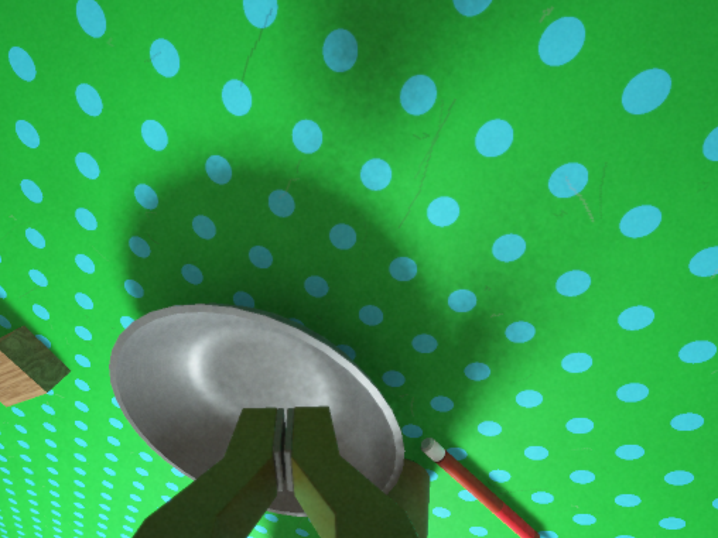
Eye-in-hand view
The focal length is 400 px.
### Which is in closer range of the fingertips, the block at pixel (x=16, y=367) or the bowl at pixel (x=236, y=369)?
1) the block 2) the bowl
2) the bowl

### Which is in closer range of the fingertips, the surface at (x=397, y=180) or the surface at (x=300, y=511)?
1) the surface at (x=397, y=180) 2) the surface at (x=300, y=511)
1) the surface at (x=397, y=180)

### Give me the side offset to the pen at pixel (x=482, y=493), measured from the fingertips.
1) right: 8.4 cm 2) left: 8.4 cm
1) right: 8.4 cm

